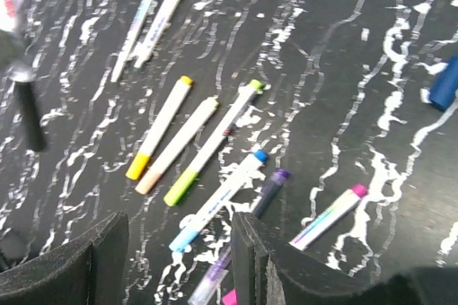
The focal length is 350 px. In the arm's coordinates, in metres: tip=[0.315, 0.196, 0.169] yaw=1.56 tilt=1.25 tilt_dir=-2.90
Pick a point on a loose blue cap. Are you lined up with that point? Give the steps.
Loose blue cap: pixel (453, 75)
Where the gripper would land, going straight down: (303, 244)
Offset right in the picture ≈ 0.112 m
Offset up in the picture ≈ 0.097 m
Picture right, in the arm's axes = (cos(yaw), sin(yaw)) = (cos(1.56), sin(1.56)) = (0.011, 1.000)
Picture up, in the arm's axes = (-sin(yaw), cos(yaw)) = (-1.000, 0.011)
Move = offset right × picture right + offset up × picture up = 0.112 × (0.011, 1.000) + 0.097 × (-1.000, 0.011) = (-0.096, 0.113) m
New position = tip + move = (0.315, 0.196) + (-0.096, 0.113) = (0.219, 0.309) m
Length of the move = √((-0.096)² + 0.113²) = 0.148 m
Lined up (within 0.02 m)? 0.148 ≥ 0.02, so no
